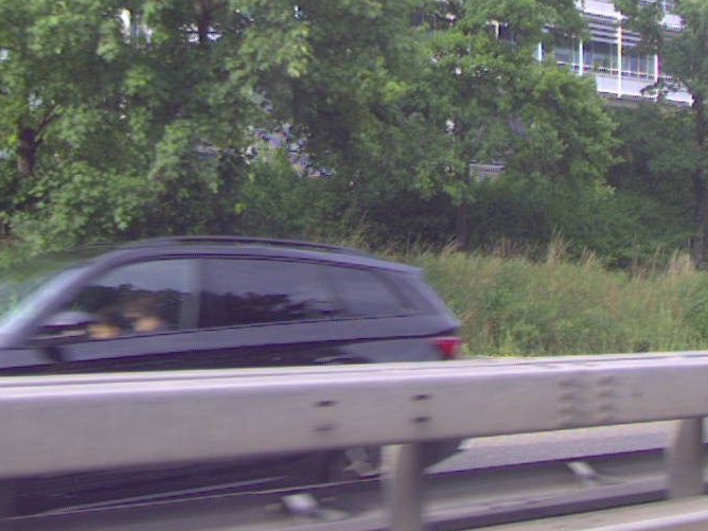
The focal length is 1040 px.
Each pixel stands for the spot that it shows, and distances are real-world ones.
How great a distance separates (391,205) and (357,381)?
27.6 meters

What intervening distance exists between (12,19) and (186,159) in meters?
3.12

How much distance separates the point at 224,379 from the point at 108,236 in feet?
46.7

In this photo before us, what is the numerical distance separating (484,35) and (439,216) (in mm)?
5233

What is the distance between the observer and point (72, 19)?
548 inches

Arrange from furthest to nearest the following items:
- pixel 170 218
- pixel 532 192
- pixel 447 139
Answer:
pixel 532 192 > pixel 447 139 > pixel 170 218

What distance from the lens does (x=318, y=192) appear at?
28.9 meters

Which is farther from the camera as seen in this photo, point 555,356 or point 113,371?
point 555,356

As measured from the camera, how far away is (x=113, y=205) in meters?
15.7

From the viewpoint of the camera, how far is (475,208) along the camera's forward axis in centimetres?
3232

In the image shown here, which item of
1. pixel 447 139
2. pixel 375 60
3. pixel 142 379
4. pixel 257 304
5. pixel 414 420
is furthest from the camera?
pixel 447 139

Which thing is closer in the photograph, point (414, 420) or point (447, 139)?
point (414, 420)

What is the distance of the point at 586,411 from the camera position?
3425 mm

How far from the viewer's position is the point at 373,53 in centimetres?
1556

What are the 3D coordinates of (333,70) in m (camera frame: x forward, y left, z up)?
(15.95, 0.35, 2.85)

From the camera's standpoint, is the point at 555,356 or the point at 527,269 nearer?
the point at 555,356

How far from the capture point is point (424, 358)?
3.44m

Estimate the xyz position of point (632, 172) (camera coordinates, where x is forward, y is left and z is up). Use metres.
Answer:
(38.58, -9.63, 3.16)

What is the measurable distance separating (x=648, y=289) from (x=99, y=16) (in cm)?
1634

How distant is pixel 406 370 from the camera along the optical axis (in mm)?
2975

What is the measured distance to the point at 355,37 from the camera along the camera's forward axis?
16.2 m

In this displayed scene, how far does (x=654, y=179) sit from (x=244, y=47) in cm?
2749

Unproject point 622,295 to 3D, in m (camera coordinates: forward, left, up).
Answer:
(24.56, -5.93, -0.64)
